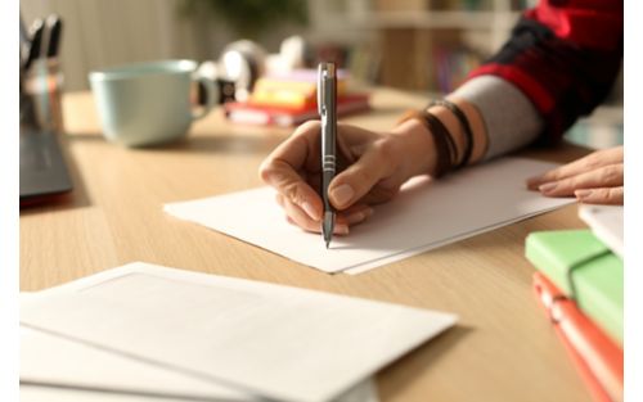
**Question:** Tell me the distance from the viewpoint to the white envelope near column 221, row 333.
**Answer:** 60.2 cm

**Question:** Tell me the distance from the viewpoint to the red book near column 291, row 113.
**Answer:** 122.2 cm

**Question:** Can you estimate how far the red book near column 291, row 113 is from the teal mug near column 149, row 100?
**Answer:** 18.6 cm

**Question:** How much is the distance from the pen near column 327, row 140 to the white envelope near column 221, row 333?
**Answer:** 20.8 cm

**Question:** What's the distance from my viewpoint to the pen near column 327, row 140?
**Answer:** 76.2 cm

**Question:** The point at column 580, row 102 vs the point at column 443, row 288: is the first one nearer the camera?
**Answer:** no

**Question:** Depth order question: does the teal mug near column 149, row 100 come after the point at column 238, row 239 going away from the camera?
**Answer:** yes

